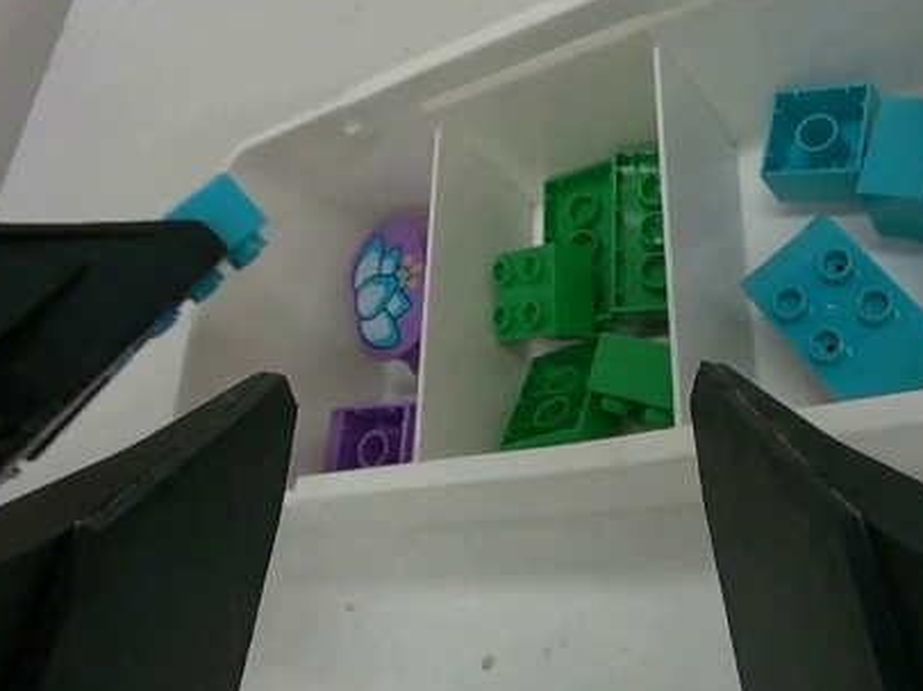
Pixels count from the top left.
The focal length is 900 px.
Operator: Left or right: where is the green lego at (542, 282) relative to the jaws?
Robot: right
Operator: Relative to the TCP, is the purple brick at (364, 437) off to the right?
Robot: no
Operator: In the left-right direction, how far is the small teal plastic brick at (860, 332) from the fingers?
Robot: right: 4 in
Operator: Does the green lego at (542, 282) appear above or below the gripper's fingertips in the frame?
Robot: above
